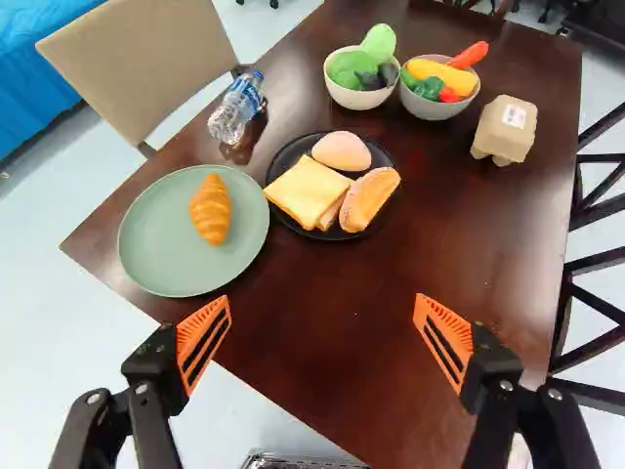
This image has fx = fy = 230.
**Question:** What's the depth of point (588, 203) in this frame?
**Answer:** 67.4 cm

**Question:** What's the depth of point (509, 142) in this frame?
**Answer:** 42.2 cm

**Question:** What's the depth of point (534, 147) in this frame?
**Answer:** 48.7 cm

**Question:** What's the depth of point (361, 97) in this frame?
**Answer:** 48.6 cm

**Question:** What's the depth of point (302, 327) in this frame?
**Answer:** 35.1 cm

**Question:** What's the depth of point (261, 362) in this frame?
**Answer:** 33.3 cm

